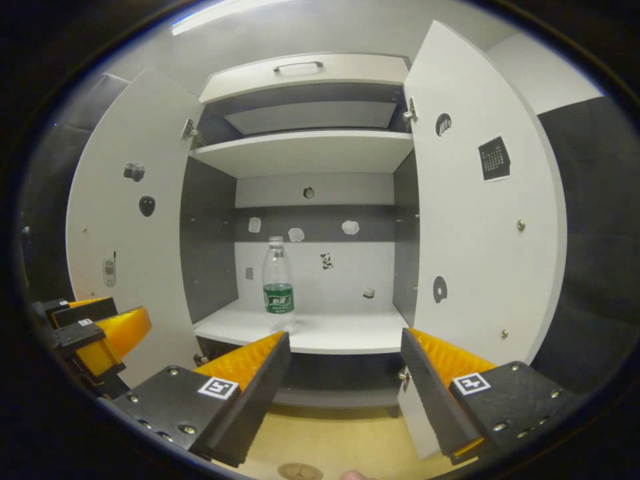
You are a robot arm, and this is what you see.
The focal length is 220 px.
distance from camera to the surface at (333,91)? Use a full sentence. The surface at (333,91) lies at roughly 39cm from the camera.
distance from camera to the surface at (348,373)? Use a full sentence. The surface at (348,373) lies at roughly 47cm from the camera.
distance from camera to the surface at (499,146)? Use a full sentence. The surface at (499,146) lies at roughly 11cm from the camera.
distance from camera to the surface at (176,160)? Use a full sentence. The surface at (176,160) lies at roughly 33cm from the camera.
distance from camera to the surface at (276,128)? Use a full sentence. The surface at (276,128) lies at roughly 60cm from the camera.
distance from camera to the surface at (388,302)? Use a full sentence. The surface at (388,302) lies at roughly 56cm from the camera.
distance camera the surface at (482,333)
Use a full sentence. Looking through the camera, the surface at (482,333) is about 14cm away.
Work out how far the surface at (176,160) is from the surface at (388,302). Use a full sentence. The straight-line distance between the surface at (176,160) and the surface at (388,302) is 66cm.
